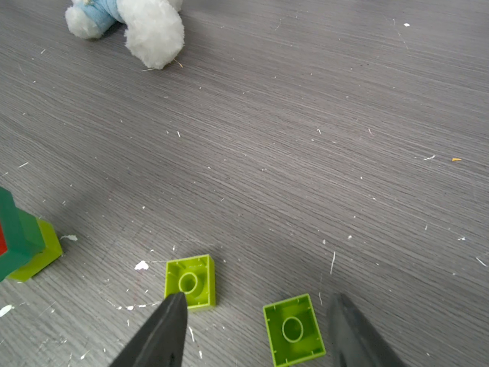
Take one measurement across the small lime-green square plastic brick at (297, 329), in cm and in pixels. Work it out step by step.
True span ~ 3.1 cm
Edges: (268, 338), (317, 324)
Span in pixels = sqrt((317 - 268)**2 + (338 - 324)**2) = 51 px
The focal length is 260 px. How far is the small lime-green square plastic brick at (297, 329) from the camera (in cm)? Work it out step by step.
Distance = focal length * true span / span in pixels = 260 * 3.1 / 51 = 15.8 cm
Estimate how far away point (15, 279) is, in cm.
21.0
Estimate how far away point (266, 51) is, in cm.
34.7
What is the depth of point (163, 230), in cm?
22.4
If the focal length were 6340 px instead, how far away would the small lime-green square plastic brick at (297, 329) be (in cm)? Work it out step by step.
Distance = focal length * true span / span in pixels = 6340 * 3.1 / 51 = 385.4 cm
